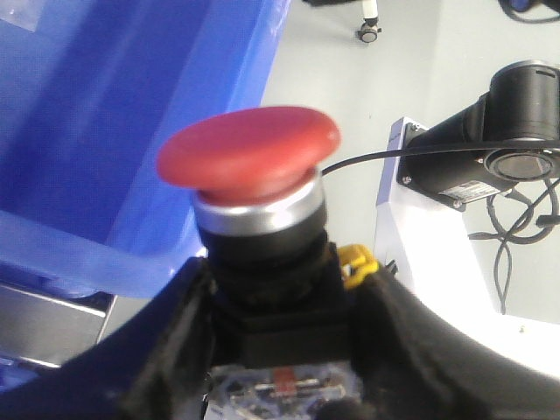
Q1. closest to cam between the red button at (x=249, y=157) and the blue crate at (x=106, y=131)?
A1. the red button

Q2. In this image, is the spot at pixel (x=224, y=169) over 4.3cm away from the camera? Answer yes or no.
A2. yes

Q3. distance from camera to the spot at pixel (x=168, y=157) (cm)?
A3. 8.8cm

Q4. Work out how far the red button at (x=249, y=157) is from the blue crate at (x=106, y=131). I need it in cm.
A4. 27.7cm

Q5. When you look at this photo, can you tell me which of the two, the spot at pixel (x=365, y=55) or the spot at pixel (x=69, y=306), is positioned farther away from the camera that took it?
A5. the spot at pixel (x=365, y=55)

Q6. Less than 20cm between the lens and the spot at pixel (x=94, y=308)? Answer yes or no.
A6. no

